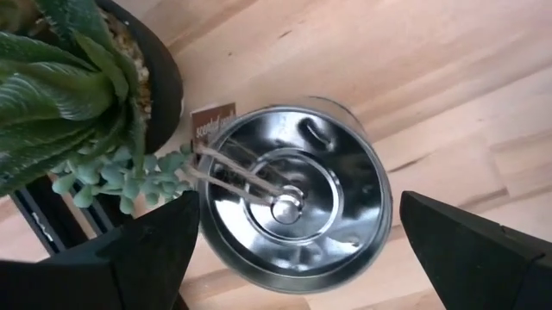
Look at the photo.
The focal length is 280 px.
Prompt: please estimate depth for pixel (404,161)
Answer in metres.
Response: Around 0.179 m.

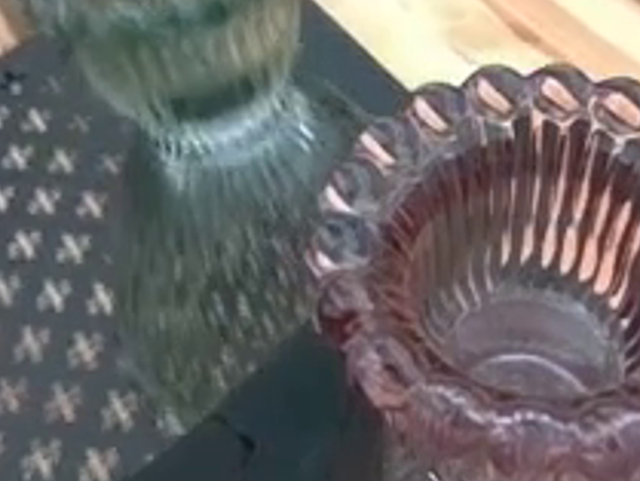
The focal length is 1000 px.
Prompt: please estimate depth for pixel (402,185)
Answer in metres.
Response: Around 0.091 m.

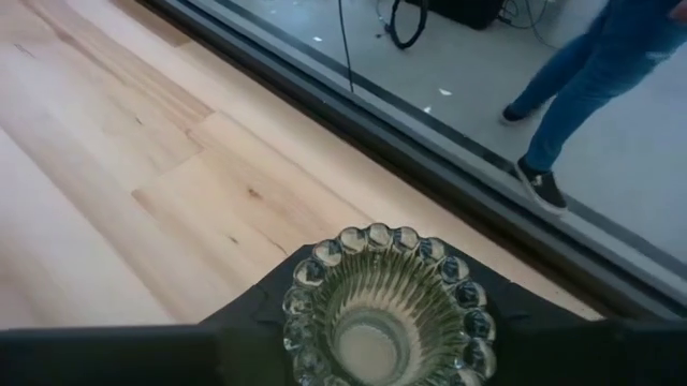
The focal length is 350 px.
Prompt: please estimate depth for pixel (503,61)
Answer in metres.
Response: Around 1.855 m.

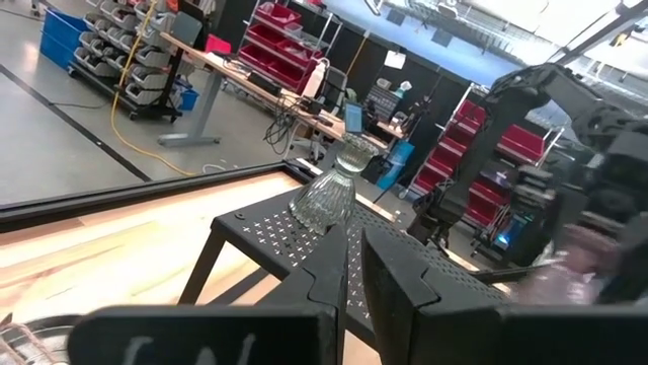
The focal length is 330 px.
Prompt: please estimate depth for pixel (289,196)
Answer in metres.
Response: Around 0.359 m.

